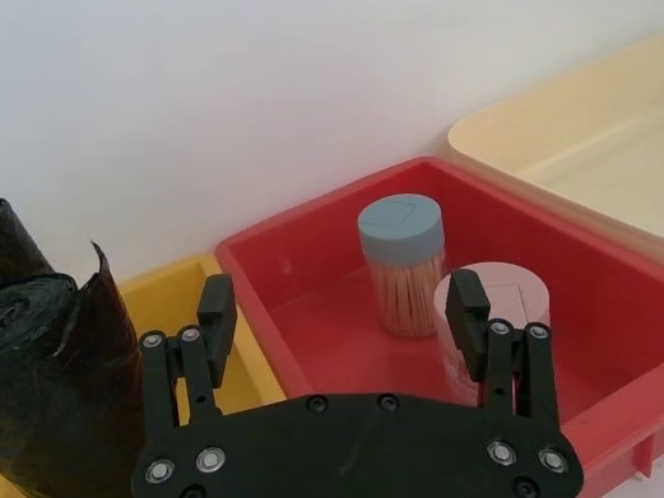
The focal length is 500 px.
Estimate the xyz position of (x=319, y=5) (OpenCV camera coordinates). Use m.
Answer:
(-0.008, -0.162, 0.329)

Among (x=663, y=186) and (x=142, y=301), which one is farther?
(x=663, y=186)

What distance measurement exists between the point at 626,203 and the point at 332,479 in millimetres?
384

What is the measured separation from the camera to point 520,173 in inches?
17.66

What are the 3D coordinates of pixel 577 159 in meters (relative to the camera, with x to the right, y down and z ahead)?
(0.227, -0.082, 0.461)

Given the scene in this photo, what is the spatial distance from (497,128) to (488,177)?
112 millimetres

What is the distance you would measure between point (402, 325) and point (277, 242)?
0.10 metres

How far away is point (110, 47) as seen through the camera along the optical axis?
279mm

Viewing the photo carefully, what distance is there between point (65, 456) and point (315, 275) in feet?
0.78

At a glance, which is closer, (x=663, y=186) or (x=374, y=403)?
(x=374, y=403)

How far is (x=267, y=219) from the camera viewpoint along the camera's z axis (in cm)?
36.4

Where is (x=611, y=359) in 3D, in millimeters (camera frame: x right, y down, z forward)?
(147, 59, 266)

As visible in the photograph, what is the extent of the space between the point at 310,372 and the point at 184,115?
0.18 m

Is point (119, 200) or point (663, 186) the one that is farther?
point (663, 186)

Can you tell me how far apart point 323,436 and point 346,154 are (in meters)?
0.29

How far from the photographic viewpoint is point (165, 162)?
0.32 metres

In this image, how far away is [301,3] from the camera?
0.32 meters

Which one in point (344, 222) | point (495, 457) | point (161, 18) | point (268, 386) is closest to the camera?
point (495, 457)

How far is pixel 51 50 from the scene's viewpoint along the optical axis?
0.868 ft

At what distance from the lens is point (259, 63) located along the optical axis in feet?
1.06

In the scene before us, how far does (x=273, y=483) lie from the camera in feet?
0.34

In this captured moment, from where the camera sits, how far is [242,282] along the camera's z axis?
0.30 m

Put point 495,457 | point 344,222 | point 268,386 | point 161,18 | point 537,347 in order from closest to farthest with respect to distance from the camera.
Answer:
point 495,457 < point 537,347 < point 268,386 < point 161,18 < point 344,222
